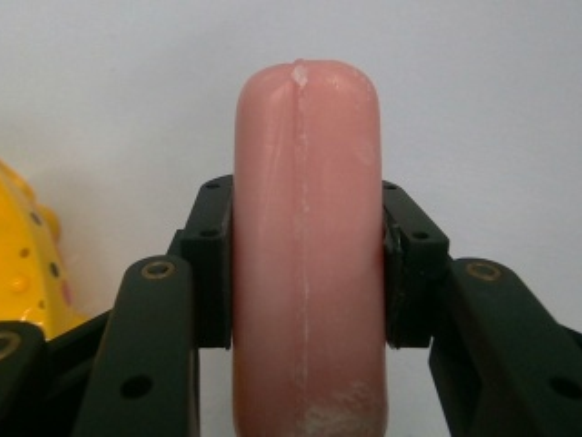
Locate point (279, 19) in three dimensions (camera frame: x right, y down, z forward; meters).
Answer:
(-0.007, -0.115, 0.226)

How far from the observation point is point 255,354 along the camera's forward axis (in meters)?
0.078

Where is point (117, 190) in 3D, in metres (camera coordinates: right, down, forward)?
(-0.086, -0.014, 0.192)

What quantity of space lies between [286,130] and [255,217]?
0.059 feet

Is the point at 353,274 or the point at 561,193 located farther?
the point at 561,193

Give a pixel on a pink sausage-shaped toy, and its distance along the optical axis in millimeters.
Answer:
(306,246), 76 millimeters

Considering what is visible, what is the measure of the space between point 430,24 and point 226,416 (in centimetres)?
23.5

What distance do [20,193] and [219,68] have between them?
12.1 cm

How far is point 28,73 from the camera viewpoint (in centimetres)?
20.5

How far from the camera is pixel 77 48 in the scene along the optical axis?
212 mm

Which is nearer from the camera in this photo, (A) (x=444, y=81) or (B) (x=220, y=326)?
(B) (x=220, y=326)

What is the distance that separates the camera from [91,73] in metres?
0.208

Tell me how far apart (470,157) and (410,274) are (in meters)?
0.157

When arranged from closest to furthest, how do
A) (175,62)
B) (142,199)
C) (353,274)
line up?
(353,274) < (142,199) < (175,62)

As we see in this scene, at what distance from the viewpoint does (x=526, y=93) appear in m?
0.224

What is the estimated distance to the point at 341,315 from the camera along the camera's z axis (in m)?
0.077

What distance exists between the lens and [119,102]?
0.205 meters

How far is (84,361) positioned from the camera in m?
0.068
